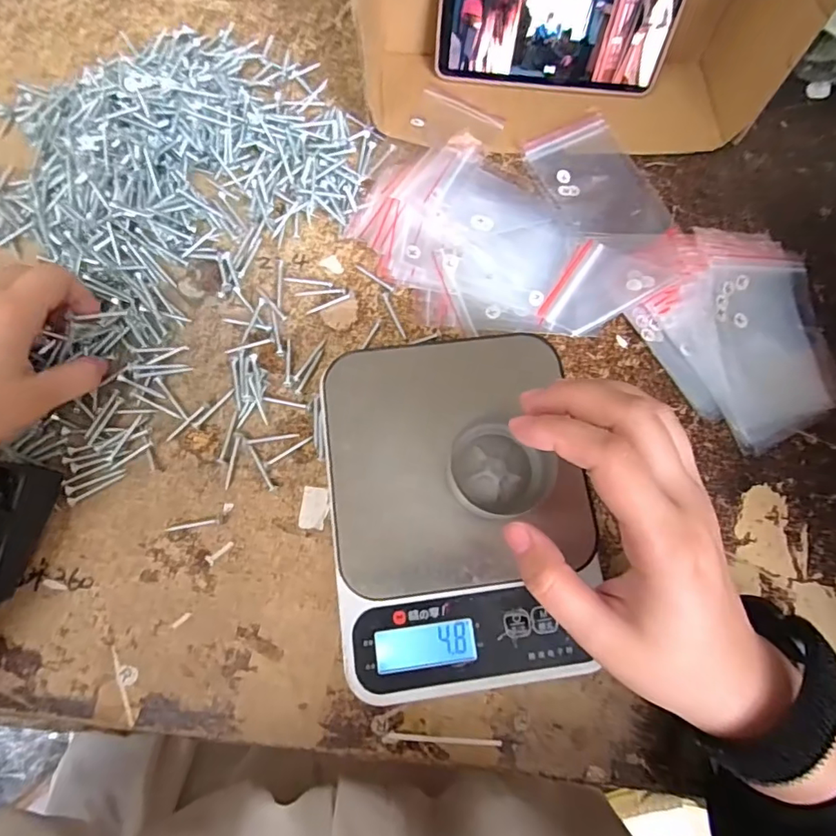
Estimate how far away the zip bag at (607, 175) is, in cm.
37.8
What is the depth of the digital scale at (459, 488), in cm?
29.1
